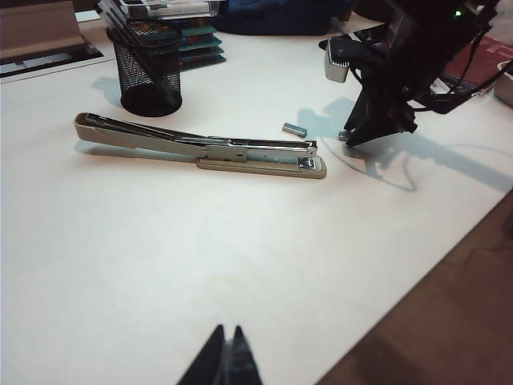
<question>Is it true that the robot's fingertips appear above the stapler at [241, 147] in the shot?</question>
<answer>No.</answer>
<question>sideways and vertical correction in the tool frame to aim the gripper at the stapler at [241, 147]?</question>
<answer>0.8 inches left and 3.2 inches down.</answer>
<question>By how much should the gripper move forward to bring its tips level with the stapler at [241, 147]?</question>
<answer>13.2 inches.</answer>
